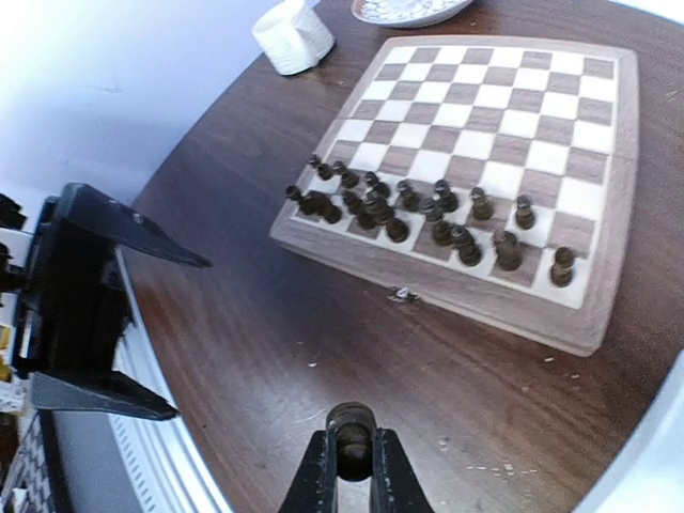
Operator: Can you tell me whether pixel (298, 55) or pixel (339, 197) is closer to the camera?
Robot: pixel (339, 197)
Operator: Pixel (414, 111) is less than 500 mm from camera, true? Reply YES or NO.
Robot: YES.
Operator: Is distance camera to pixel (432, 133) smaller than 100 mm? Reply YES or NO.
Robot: NO.
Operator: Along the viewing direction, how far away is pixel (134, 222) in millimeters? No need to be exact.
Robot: 149
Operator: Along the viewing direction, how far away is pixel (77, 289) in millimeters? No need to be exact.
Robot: 161
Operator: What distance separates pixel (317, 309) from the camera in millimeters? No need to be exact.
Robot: 309
